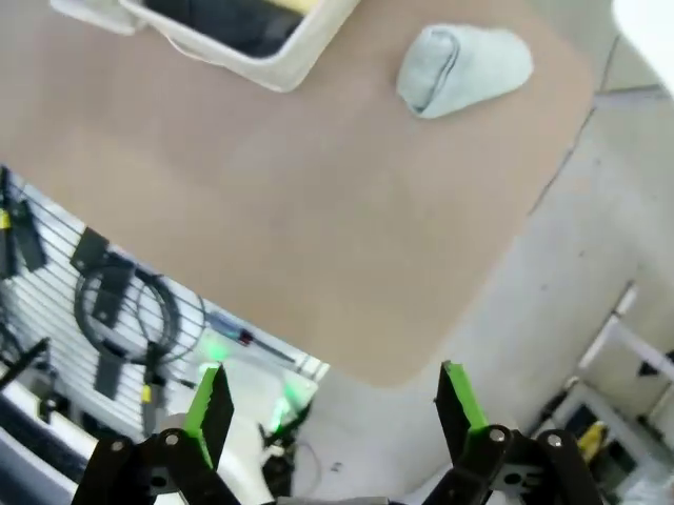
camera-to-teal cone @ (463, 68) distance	0.292 meters
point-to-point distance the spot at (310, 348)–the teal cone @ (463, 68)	0.408 meters
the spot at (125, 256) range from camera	0.633 meters
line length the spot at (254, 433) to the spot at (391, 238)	0.360 meters
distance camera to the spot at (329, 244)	0.493 meters
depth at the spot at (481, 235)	0.495 meters
